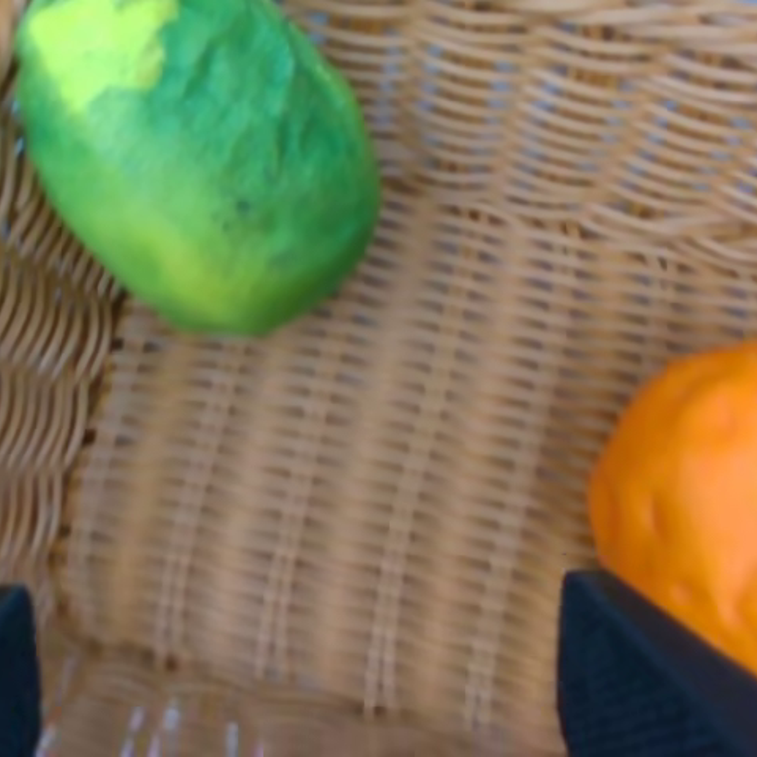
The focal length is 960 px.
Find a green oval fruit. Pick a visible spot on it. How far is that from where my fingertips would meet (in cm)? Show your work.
Where the fingertips would meet: at (286, 620), depth ~ 12.0 cm
Green oval fruit: at (202, 166), depth ~ 16.6 cm
Ahead = object depth - fingertip depth = 16.6 - 12.0 = 4.6 cm
Right of the fingertips ~ -1.3 cm
Down from the fingertips ~ -6.7 cm
Total distance = sqrt(ahead**2 + right**2 + down**2) = sqrt(4.6**2 + (-1.3)**2 + (-6.7)**2) = 8.2 cm
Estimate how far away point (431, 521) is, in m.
0.221
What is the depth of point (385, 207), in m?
0.230
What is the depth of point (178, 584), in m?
0.218
